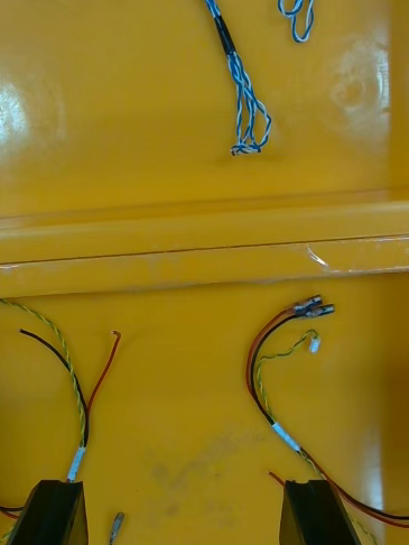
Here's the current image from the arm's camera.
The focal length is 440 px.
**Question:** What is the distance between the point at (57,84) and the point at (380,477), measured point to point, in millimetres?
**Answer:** 309

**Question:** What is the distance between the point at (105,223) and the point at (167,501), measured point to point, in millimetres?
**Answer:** 195

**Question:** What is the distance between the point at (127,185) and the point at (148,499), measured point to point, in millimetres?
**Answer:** 200

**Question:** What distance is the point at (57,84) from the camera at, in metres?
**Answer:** 0.240

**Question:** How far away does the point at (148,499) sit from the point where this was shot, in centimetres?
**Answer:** 28.3

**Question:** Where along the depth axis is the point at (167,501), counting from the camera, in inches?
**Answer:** 11.2

